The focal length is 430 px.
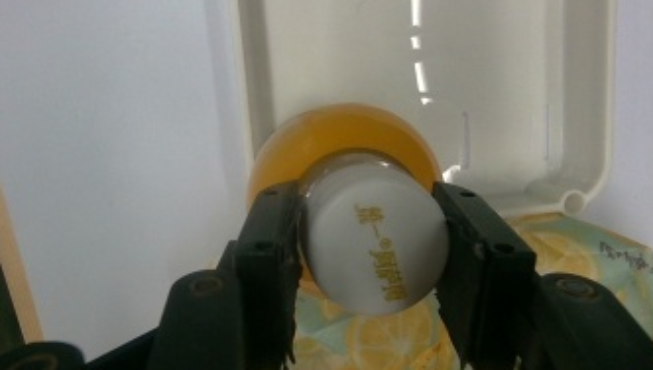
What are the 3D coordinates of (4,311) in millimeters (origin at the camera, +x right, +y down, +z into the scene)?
(-241, 95, 313)

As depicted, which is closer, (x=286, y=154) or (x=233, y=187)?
(x=286, y=154)

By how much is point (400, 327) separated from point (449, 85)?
0.149 m

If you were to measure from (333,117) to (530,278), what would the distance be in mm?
75

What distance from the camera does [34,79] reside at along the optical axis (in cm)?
23.9

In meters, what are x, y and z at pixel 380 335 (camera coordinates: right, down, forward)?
(0.025, 0.070, 0.196)

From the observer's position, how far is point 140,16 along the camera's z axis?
0.241 metres

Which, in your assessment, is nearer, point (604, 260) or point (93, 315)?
point (604, 260)

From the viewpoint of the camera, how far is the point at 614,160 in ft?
0.943

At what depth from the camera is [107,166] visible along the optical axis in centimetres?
25.0

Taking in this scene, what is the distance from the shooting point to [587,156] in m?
0.258

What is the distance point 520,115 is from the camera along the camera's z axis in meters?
0.272

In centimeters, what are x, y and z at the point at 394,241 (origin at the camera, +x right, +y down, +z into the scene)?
(1.4, 1.2, 9.0)

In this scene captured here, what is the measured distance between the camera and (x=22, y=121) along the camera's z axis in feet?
0.791

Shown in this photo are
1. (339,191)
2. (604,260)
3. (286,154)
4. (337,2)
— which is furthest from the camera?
(337,2)

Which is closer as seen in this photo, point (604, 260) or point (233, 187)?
point (604, 260)

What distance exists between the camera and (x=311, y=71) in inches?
9.97

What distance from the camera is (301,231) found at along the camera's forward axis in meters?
0.093

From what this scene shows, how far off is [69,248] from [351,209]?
0.763 ft

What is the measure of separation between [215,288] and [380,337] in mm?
142

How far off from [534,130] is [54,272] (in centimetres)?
31.1

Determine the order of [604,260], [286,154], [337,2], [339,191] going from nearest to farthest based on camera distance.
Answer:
1. [339,191]
2. [286,154]
3. [604,260]
4. [337,2]

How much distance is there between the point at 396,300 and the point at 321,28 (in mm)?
197
